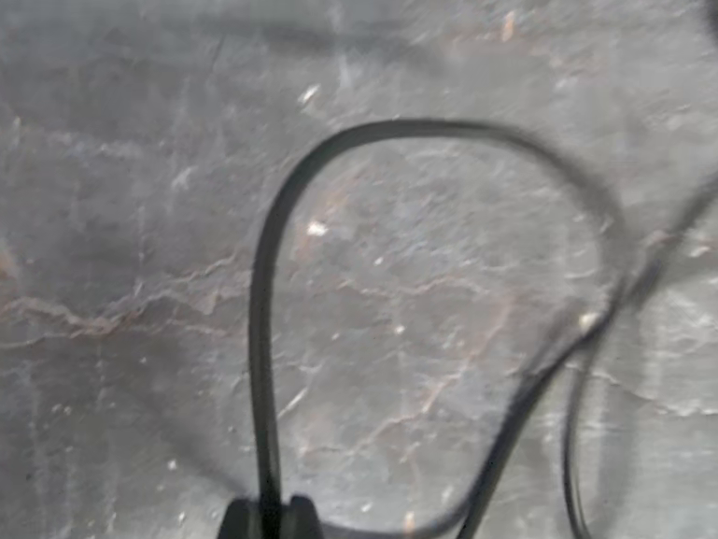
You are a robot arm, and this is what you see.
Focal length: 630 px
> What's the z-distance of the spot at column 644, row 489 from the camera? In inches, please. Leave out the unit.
7.2
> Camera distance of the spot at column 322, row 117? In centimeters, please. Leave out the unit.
13.7
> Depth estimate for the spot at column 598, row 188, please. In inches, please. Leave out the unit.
6.8
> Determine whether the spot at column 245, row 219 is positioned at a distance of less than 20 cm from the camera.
yes
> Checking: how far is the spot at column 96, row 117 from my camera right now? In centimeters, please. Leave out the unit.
11.6
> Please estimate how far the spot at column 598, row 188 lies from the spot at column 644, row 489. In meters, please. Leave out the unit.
0.073
